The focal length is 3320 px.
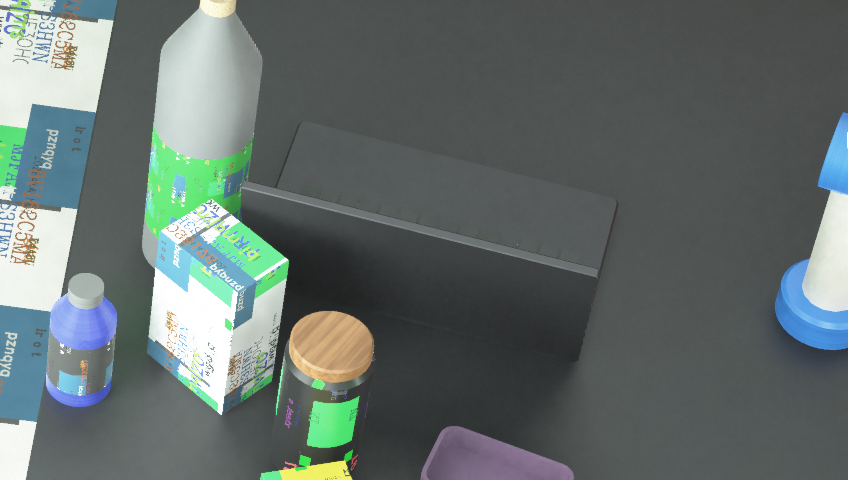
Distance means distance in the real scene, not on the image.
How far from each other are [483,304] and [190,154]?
28.8 centimetres

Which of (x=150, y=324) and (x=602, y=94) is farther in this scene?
(x=602, y=94)

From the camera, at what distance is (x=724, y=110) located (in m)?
3.23

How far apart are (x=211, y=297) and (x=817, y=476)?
22.10 inches

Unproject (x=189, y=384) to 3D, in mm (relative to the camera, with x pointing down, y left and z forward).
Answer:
(126, 204, 2888)

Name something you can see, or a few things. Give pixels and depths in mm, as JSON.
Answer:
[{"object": "bottle", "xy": [202, 119], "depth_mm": 2836}, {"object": "jar", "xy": [323, 392], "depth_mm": 2738}]

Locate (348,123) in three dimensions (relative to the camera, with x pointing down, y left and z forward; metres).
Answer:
(-0.111, 0.072, 3.150)

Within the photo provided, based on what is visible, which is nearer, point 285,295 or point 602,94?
point 285,295

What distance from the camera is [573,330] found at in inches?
114.35

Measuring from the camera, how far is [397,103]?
3.18 metres

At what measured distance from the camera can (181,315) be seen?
2.84 meters

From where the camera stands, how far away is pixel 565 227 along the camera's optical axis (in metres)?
3.07

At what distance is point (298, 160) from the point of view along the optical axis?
309.0 centimetres

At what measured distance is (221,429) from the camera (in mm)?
2864

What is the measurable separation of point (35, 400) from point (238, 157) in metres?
0.92

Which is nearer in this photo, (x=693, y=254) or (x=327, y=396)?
(x=327, y=396)

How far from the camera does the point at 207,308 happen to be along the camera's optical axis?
9.214 ft

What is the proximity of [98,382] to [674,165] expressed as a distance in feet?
2.10
